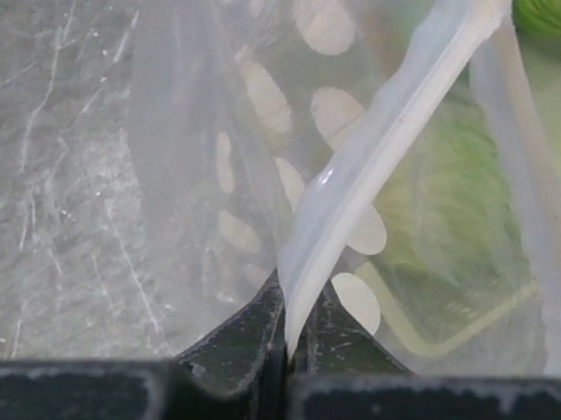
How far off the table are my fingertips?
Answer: 23.1 centimetres
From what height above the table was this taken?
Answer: 38.1 centimetres
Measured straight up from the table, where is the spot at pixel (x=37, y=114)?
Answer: 0.0 centimetres
